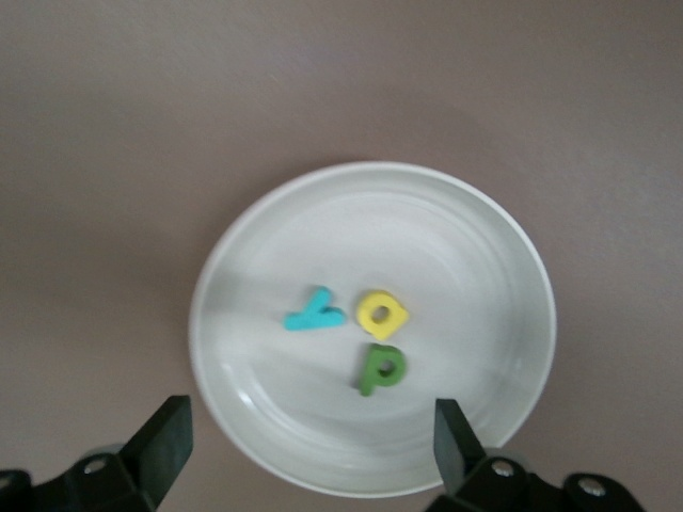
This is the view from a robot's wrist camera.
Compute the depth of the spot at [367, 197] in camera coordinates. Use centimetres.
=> 22.3
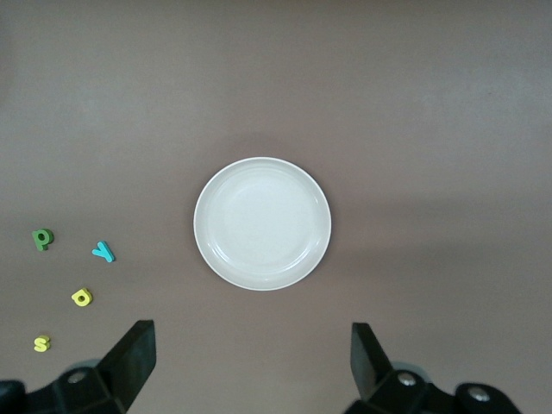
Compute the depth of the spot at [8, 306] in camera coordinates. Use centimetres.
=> 53.5
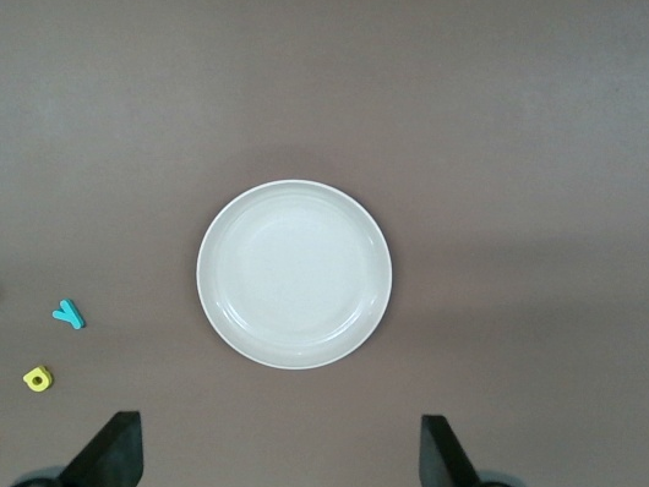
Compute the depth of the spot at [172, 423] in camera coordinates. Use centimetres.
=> 53.3
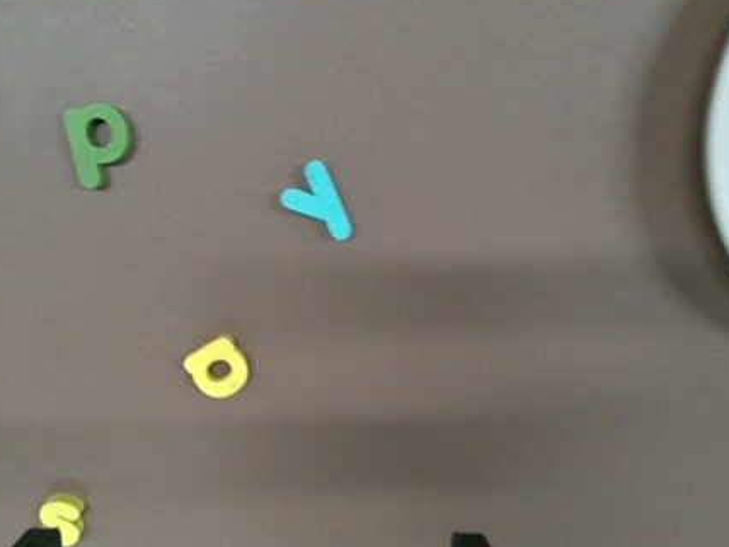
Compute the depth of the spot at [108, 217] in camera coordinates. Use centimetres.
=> 27.7
